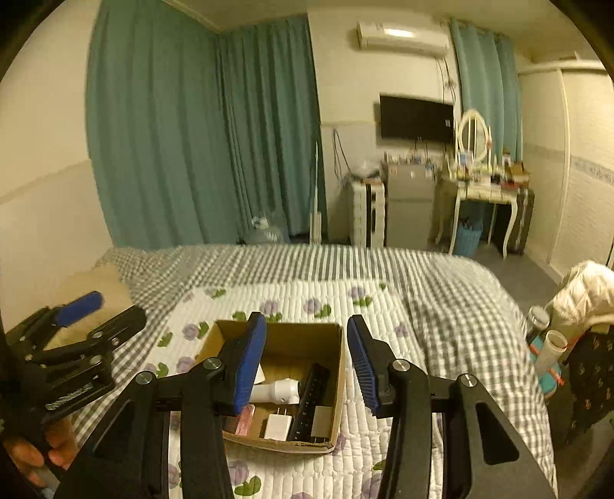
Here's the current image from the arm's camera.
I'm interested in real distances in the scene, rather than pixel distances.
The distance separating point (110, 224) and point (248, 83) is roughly 1.88 m.
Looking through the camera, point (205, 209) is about 1.78 m away.
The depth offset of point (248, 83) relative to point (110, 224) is 0.98 m.
